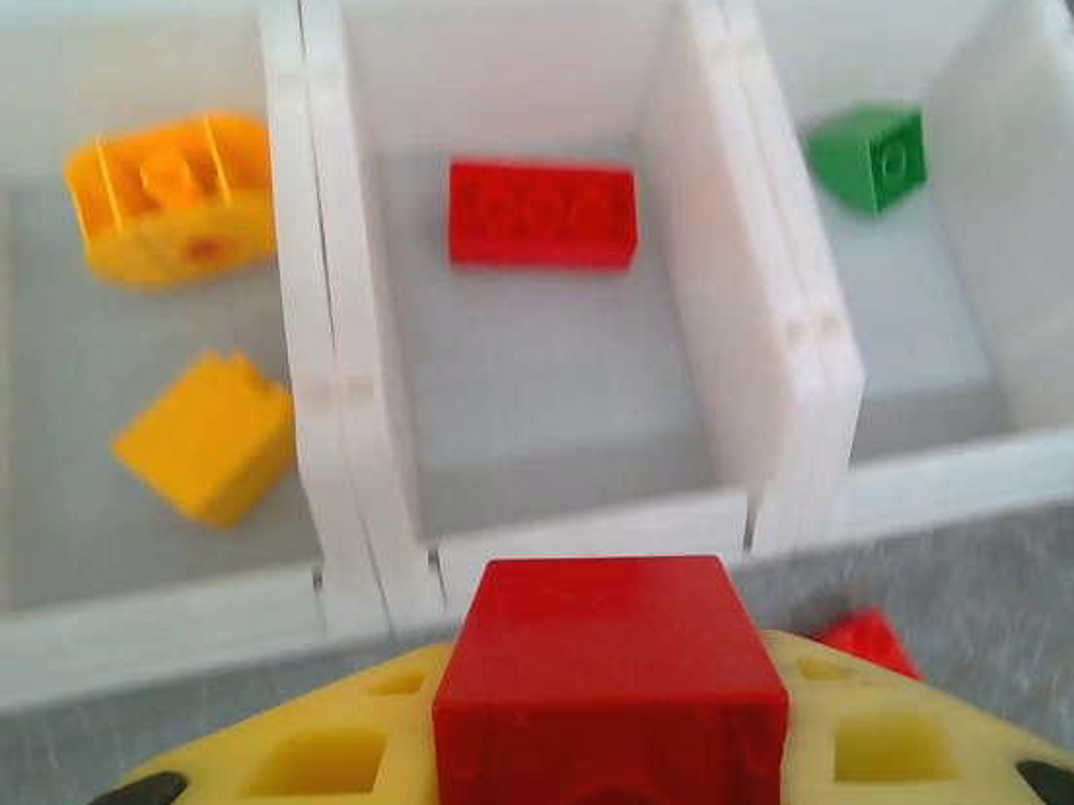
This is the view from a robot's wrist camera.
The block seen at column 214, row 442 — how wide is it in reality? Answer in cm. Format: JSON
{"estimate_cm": 4.2}
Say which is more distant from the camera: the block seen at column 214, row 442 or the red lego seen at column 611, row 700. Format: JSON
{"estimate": "block"}
